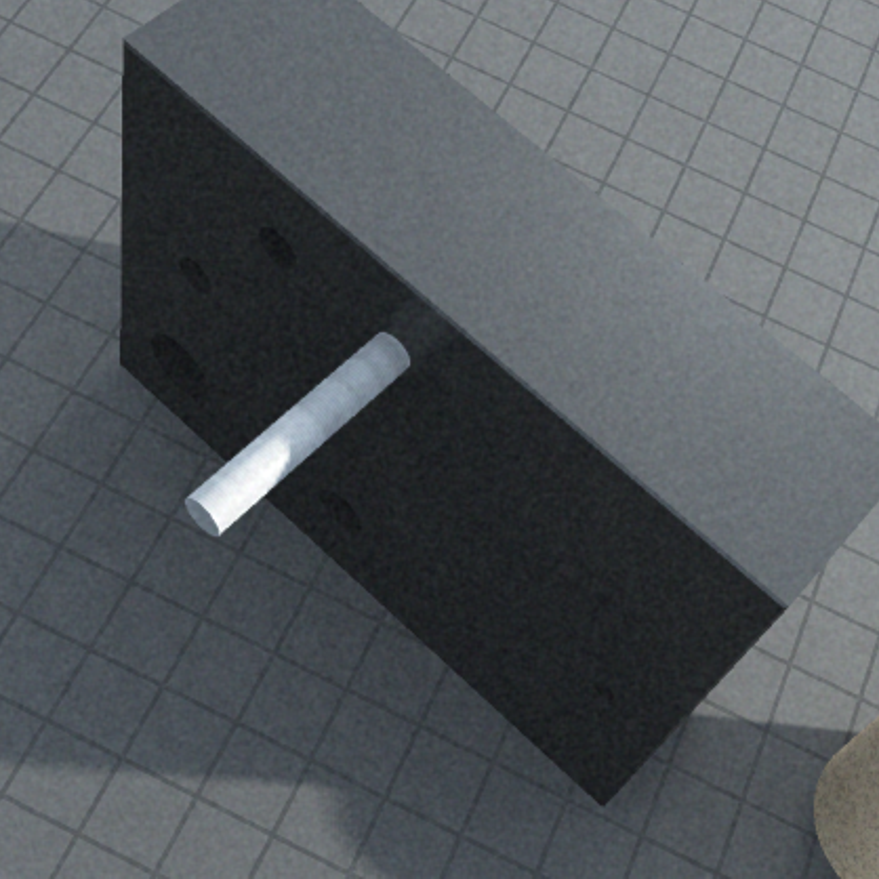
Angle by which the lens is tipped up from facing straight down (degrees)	30°
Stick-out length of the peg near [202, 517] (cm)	4.2cm
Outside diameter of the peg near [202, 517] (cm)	0.7cm
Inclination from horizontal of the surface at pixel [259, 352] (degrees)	90°
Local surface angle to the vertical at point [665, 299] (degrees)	90°
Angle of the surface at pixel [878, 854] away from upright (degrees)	1°
